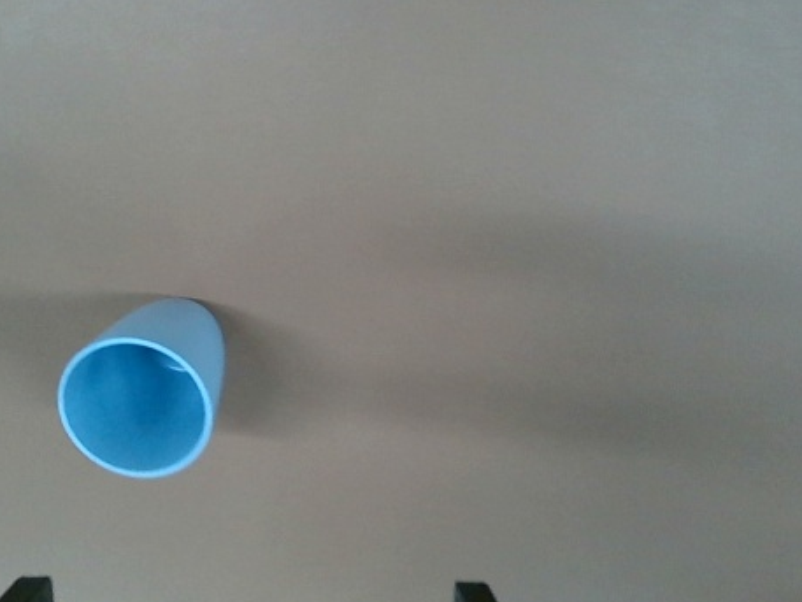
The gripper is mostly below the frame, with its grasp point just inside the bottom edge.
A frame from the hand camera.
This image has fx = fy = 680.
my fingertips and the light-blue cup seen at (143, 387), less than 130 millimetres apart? no
